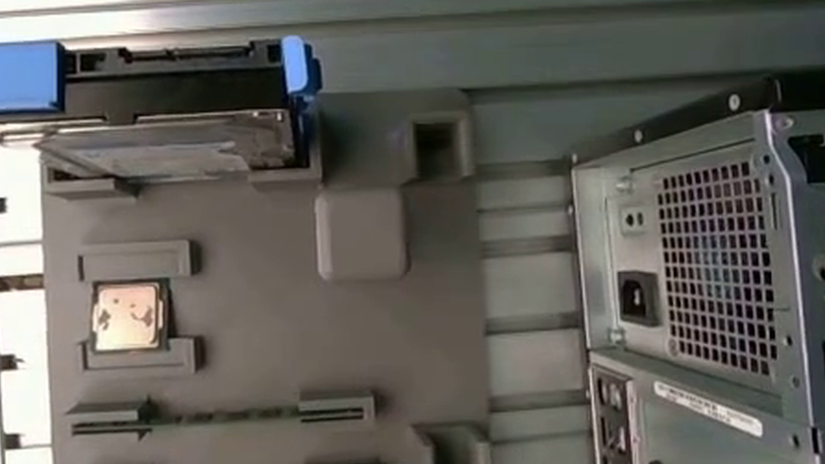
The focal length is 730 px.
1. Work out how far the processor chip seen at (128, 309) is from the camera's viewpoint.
14.0in
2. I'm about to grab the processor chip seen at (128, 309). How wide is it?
1.4in
